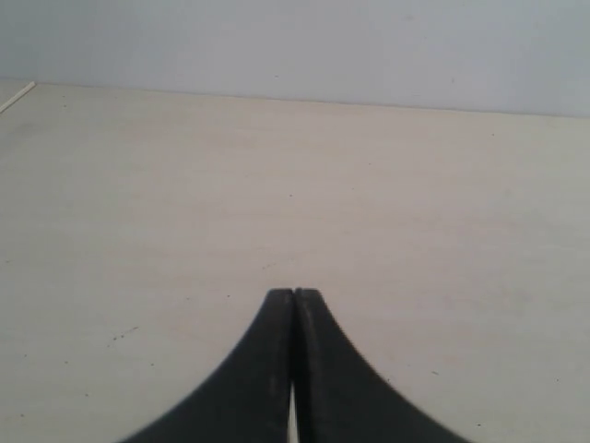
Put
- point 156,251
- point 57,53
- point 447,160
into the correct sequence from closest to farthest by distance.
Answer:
point 156,251 → point 447,160 → point 57,53

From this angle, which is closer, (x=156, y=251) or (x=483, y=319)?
(x=483, y=319)

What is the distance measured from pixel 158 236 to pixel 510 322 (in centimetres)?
29.6

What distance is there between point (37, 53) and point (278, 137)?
0.365 m

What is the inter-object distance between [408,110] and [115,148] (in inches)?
15.59

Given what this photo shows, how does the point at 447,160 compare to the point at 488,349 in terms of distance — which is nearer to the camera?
the point at 488,349

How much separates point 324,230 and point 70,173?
10.78 inches

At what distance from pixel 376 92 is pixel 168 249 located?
0.405m

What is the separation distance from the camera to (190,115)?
0.606 meters

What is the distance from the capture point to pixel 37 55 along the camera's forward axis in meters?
0.637

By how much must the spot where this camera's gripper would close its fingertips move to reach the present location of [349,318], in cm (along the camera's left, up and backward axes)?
(-4.1, -5.6, -22.0)

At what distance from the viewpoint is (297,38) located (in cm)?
60.7

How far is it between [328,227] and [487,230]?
152 mm

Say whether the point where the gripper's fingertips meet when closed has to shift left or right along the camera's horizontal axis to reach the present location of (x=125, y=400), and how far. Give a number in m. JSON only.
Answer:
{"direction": "left", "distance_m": 0.105}

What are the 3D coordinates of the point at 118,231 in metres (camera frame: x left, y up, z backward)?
(0.157, -0.027, -0.409)

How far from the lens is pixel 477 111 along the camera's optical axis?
666 mm

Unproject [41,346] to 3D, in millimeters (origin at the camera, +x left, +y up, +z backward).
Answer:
(170, -98, -310)

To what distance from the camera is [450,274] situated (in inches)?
15.10

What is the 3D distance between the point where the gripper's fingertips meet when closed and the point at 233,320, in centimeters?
22.6

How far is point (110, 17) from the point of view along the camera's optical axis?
0.596m

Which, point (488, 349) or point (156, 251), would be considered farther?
point (156, 251)

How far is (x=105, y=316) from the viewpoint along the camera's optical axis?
0.332 m

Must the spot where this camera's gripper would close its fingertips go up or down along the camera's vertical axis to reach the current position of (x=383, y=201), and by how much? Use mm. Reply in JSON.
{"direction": "up", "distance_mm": 31}

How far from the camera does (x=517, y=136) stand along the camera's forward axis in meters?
0.598

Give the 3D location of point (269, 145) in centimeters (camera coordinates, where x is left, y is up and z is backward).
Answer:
(2.8, 6.8, -55.0)

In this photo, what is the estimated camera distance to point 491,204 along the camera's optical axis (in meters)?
0.469

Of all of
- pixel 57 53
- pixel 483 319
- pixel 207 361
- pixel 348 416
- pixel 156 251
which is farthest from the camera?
pixel 57 53
